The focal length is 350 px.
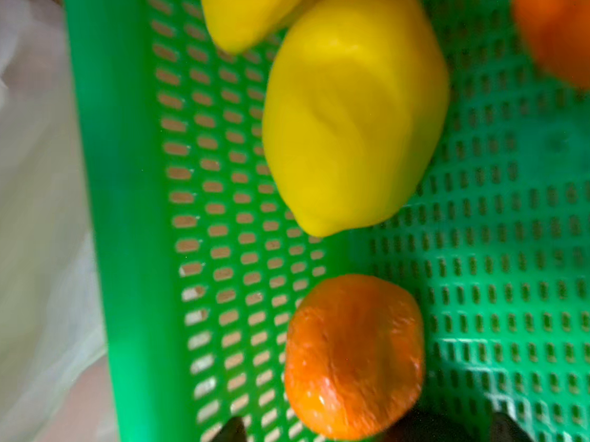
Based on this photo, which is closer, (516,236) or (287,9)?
(287,9)

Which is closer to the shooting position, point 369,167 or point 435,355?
point 369,167

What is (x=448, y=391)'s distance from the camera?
5.80 inches

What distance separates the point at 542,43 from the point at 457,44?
0.050 meters

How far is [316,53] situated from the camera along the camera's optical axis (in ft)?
0.362

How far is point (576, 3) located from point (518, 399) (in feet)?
0.442

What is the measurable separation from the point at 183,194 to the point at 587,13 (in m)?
0.124

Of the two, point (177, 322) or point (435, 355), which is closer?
point (177, 322)

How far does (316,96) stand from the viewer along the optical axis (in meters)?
0.113

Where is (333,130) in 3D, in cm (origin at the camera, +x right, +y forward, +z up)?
(1.3, 11.2, 2.7)

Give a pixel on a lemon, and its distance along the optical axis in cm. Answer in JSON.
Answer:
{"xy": [351, 106], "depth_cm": 11.0}

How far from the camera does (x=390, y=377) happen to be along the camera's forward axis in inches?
5.08

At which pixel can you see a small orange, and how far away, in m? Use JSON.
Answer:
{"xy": [354, 357], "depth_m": 0.125}

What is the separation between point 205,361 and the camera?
4.88 inches

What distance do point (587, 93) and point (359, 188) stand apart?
0.094m

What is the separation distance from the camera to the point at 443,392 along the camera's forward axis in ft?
0.487

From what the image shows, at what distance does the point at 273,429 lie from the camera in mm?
139

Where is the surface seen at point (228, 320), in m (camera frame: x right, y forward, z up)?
(-0.022, 0.131, -0.033)

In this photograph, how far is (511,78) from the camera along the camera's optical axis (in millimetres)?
130
